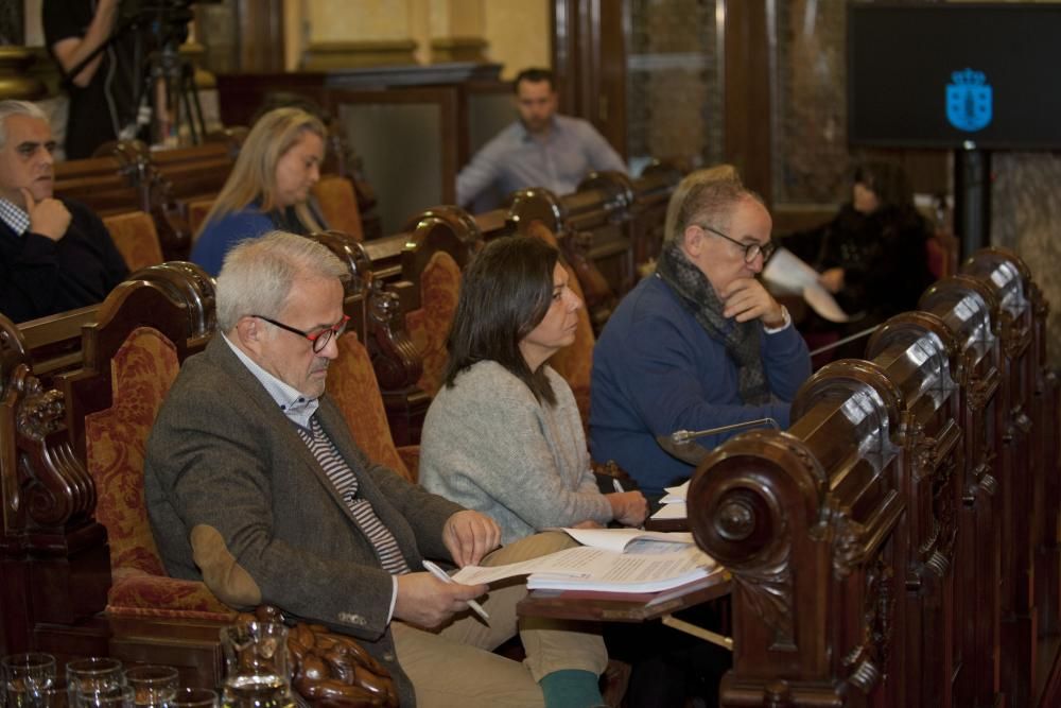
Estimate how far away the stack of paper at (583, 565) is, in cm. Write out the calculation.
Edge pixels: (474, 565), (710, 575)
Physical size across the line of sight ≈ 34.4 cm
Size in pixels = √((710 − 474)² + (575 − 565)²) = 236 px
Focal length ≈ 2500 px
Depth = focal length × physical size / size in pixels = 2500 × 34.4 / 236 = 364.4 cm
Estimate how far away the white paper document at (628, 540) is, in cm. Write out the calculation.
Edge pixels: (574, 540), (694, 541)
Physical size across the line of sight ≈ 18.9 cm
Size in pixels = √((694 − 574)² + (541 − 540)²) = 120 px
Depth = focal length × physical size / size in pixels = 2500 × 18.9 / 120 = 393.8 cm
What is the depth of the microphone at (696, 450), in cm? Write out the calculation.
Edge pixels: (658, 444), (779, 427)
Physical size across the line of sight ≈ 24.6 cm
Size in pixels = √((779 − 658)² + (444 − 427)²) = 122 px
Depth = focal length × physical size / size in pixels = 2500 × 24.6 / 122 = 504.1 cm
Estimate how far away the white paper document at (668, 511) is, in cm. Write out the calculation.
Edge pixels: (650, 517), (686, 515)
Physical size across the line of sight ≈ 6.4 cm
Size in pixels = √((686 − 650)² + (517 − 515)²) = 36 px
Depth = focal length × physical size / size in pixels = 2500 × 6.4 / 36 = 444.4 cm
